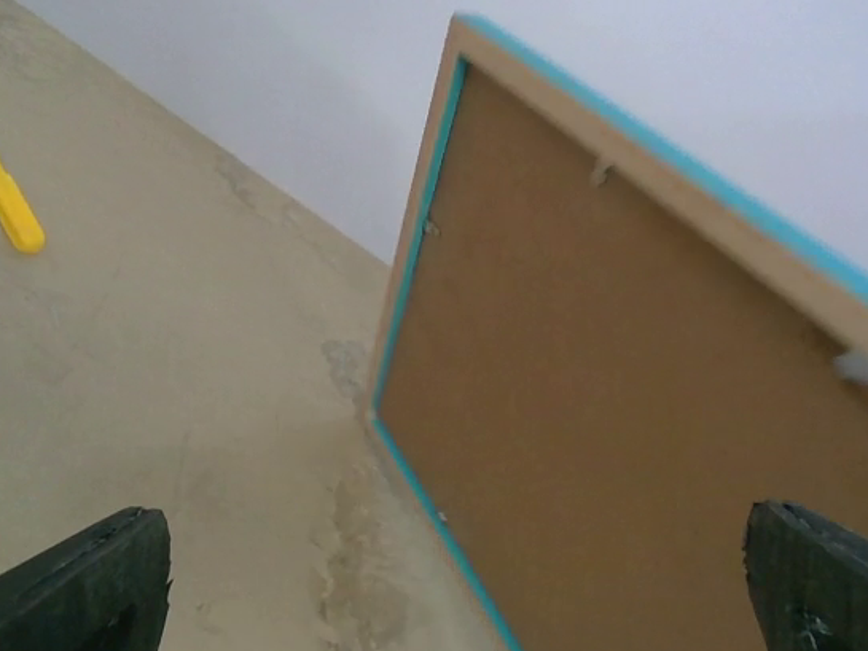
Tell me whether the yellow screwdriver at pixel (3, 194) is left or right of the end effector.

left

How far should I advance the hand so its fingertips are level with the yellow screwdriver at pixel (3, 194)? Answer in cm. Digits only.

31.6

